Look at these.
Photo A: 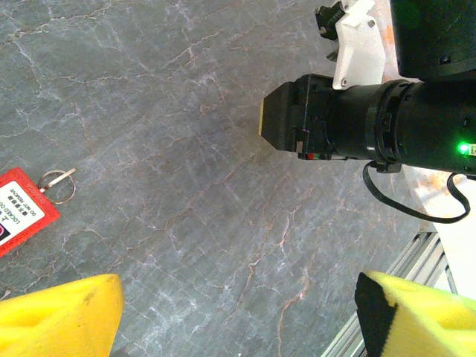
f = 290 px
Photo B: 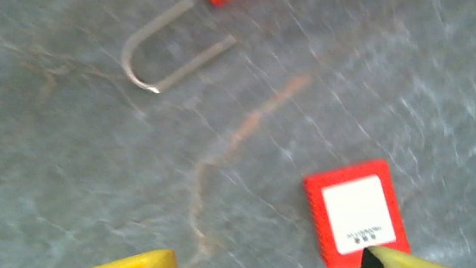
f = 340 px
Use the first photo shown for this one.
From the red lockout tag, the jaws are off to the right as seen in the photo.
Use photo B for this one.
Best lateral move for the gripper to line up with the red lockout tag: right.
